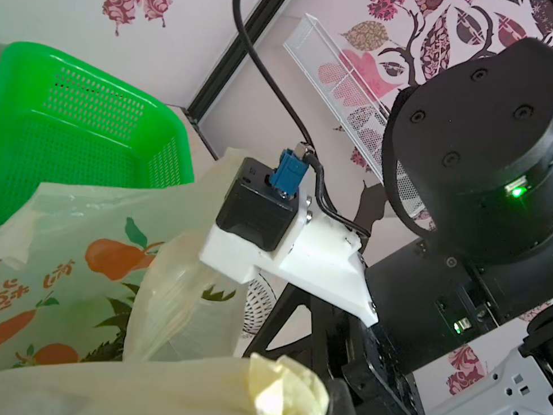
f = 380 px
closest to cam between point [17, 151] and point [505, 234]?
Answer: point [505, 234]
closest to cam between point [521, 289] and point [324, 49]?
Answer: point [521, 289]
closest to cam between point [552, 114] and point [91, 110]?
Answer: point [552, 114]
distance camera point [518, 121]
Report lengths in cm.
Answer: approximately 12.9 centimeters
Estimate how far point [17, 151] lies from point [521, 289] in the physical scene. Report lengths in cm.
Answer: approximately 62.2 centimeters
